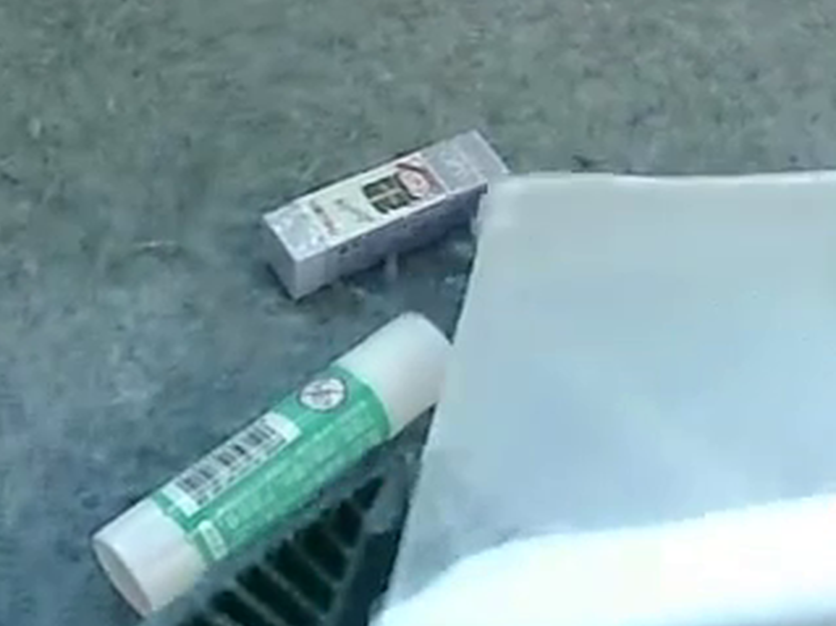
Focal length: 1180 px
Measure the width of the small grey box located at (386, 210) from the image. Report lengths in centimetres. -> 2.0 cm
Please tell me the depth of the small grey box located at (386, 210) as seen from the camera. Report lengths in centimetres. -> 27.2 cm
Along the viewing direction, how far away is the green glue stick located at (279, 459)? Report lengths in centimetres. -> 23.0 cm
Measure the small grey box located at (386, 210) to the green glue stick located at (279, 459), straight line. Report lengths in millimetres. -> 70 mm
